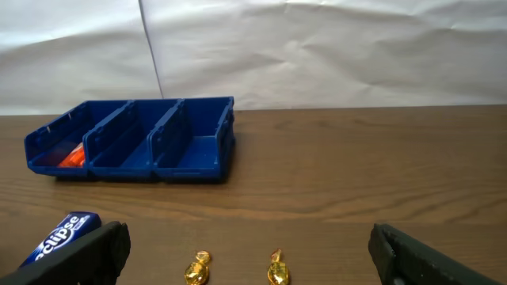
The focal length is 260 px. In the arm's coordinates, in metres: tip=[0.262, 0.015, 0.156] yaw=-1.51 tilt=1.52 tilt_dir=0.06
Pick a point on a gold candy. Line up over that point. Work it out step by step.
Gold candy: at (198, 270)
Spot straight below the gripper: below the picture
Offset right in the picture ≈ -0.066 m
Offset up in the picture ≈ 0.085 m
Picture right, in the arm's axes = (cos(yaw), sin(yaw)) = (cos(-1.51), sin(-1.51)) = (0.061, -0.998)
Picture up, in the arm's axes = (-sin(yaw), cos(yaw)) = (0.998, 0.061)
Move = offset right × picture right + offset up × picture up = -0.066 × (0.061, -0.998) + 0.085 × (0.998, 0.061) = (0.081, 0.071) m
New position = tip + move = (0.262, 0.015) + (0.081, 0.071) = (0.343, 0.086) m
Distance to move = √(0.081² + 0.071²) = 0.108 m
Lined up already (within 0.02 m)? 0.108 ≥ 0.02, so no
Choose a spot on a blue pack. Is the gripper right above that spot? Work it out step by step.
Blue pack: at (80, 222)
Spot straight below the gripper: below the picture
Offset right in the picture ≈ -0.212 m
Offset up in the picture ≈ 0.137 m
Picture right, in the arm's axes = (cos(yaw), sin(yaw)) = (cos(-1.51), sin(-1.51)) = (0.061, -0.998)
Picture up, in the arm's axes = (-sin(yaw), cos(yaw)) = (0.998, 0.061)
Move = offset right × picture right + offset up × picture up = -0.212 × (0.061, -0.998) + 0.137 × (0.998, 0.061) = (0.124, 0.220) m
New position = tip + move = (0.262, 0.015) + (0.124, 0.220) = (0.386, 0.235) m
Distance to move = √(0.124² + 0.220²) = 0.253 m
Lined up (within 0.02 m)? 0.253 ≥ 0.02, so no
